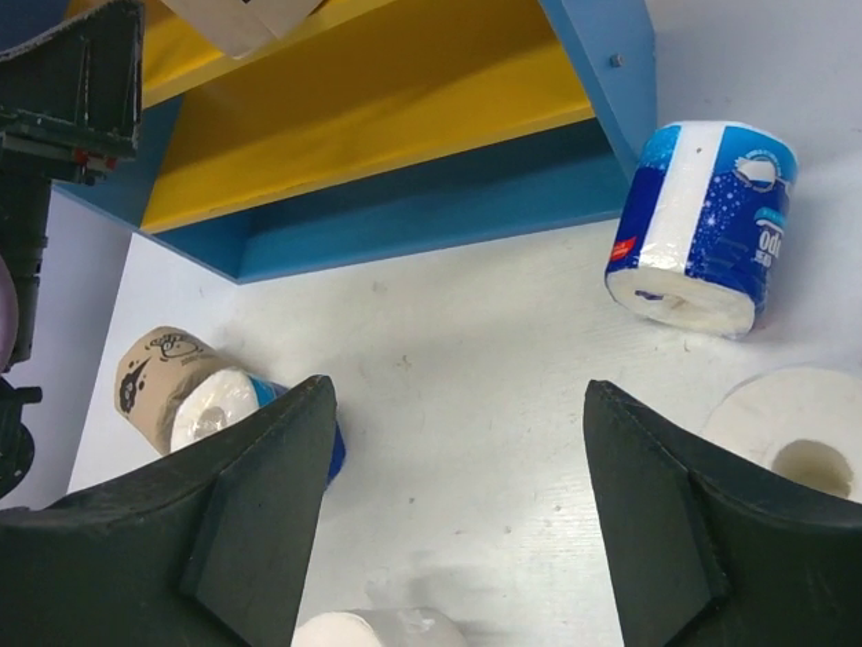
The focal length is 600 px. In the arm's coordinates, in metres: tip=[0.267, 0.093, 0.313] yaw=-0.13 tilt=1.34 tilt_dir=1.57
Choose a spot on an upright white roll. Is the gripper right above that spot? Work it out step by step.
Upright white roll: at (833, 441)
Spot straight below the gripper: (692, 515)
Offset right in the picture ≈ 0.088 m
Offset up in the picture ≈ 0.020 m
Picture right, in the arm's axes = (cos(yaw), sin(yaw)) = (cos(-0.13), sin(-0.13)) = (0.992, -0.130)
Picture up, in the arm's axes = (-sin(yaw), cos(yaw)) = (0.130, 0.992)
Move = offset right × picture right + offset up × picture up = 0.088 × (0.992, -0.130) + 0.020 × (0.130, 0.992) = (0.090, 0.008) m
New position = tip + move = (0.267, 0.093) + (0.090, 0.008) = (0.357, 0.101) m
Distance to move = √(0.090² + 0.008²) = 0.090 m
Lined up (within 0.02 m)? 0.090 ≥ 0.02, so no
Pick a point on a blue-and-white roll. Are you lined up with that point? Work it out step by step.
Blue-and-white roll: at (704, 220)
Spot straight below the gripper: (692, 515)
Offset right in the picture ≈ 0.050 m
Offset up in the picture ≈ 0.157 m
Picture right, in the arm's axes = (cos(yaw), sin(yaw)) = (cos(-0.13), sin(-0.13)) = (0.992, -0.130)
Picture up, in the arm's axes = (-sin(yaw), cos(yaw)) = (0.130, 0.992)
Move = offset right × picture right + offset up × picture up = 0.050 × (0.992, -0.130) + 0.157 × (0.130, 0.992) = (0.070, 0.149) m
New position = tip + move = (0.267, 0.093) + (0.070, 0.149) = (0.337, 0.242) m
Distance to move = √(0.070² + 0.149²) = 0.165 m
Lined up (within 0.02 m)? 0.165 ≥ 0.02, so no
